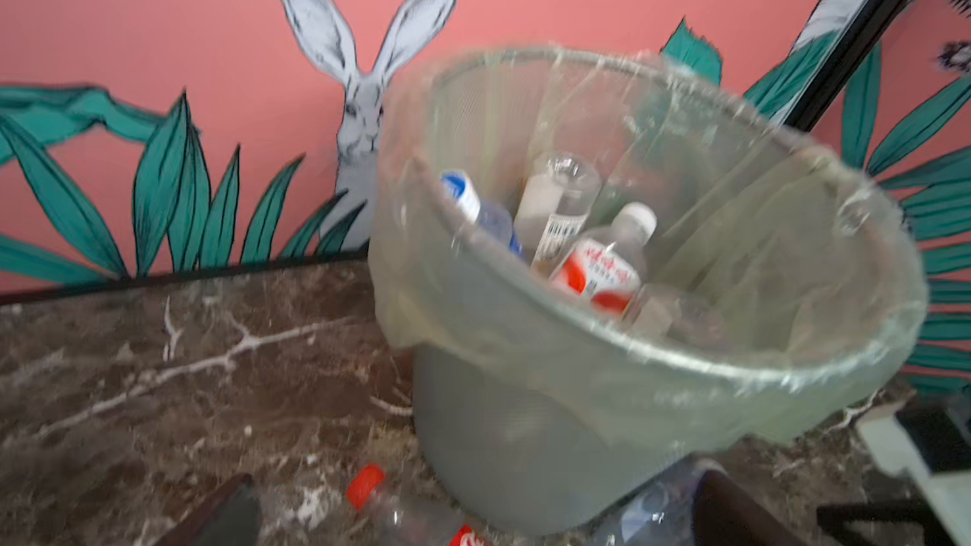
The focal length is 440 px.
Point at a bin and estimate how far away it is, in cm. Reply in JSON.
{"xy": [517, 377], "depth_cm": 19.3}
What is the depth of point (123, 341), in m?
0.417
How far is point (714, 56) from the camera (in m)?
0.582
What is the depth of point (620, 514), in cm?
37.9
